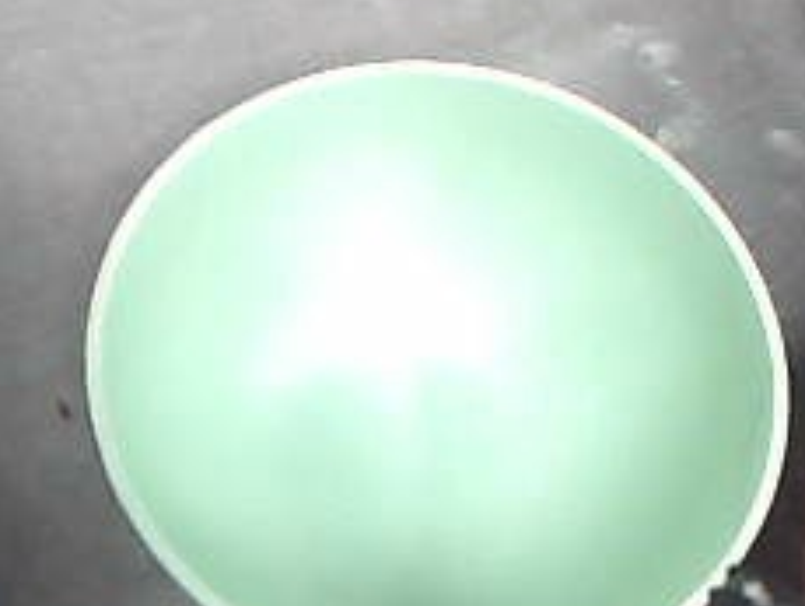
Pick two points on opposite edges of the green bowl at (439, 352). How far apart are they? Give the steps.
Physical size ≈ 14.7 cm
Opposite edges: (89, 383), (785, 383)
Size in pixels = 785 − 89 = 696 px
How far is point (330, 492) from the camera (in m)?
0.40
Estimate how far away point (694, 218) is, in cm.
36.3
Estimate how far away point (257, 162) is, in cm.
37.7
